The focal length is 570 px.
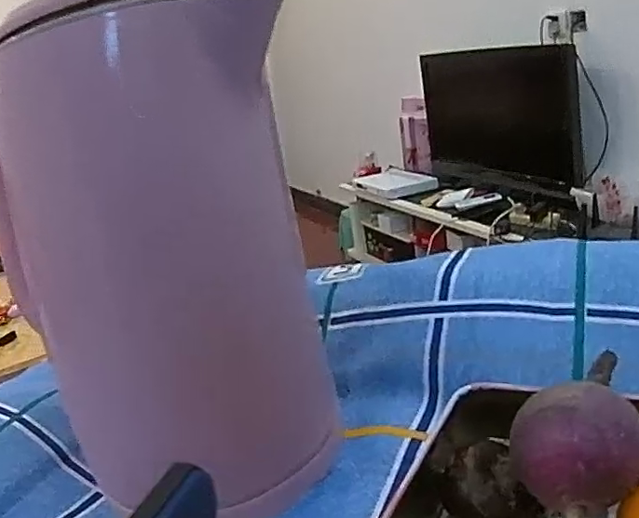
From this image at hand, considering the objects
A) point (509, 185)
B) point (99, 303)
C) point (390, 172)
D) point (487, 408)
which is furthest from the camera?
point (390, 172)

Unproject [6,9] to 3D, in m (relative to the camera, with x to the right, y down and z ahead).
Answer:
(-2.385, -1.814, 3.450)

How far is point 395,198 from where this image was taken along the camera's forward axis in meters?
2.143

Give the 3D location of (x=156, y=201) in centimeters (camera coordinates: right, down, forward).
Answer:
(-5.9, -2.1, 20.0)

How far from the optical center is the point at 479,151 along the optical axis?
1.964m

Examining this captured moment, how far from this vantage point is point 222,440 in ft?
0.742

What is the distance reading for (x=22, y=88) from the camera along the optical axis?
18.5 centimetres

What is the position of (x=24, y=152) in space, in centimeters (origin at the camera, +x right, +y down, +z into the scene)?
(-11.4, -4.1, 19.5)

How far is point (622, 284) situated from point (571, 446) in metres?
0.146

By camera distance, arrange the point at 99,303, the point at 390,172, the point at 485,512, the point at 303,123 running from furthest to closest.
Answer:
the point at 303,123, the point at 390,172, the point at 99,303, the point at 485,512

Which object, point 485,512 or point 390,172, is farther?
point 390,172

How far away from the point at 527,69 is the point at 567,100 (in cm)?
18.9

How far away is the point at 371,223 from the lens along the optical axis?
8.089 feet

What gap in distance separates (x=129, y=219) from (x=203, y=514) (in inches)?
4.91

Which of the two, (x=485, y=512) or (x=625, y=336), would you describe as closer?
(x=485, y=512)

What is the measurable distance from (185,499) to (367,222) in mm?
2414

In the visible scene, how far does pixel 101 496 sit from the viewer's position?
0.884 ft

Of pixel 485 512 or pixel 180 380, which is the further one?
pixel 180 380

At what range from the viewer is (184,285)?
8.28 inches

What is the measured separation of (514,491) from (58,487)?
235mm

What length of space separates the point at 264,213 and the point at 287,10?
3.869 metres

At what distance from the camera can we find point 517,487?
19.1cm

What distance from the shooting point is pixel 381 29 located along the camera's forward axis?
266.0 cm
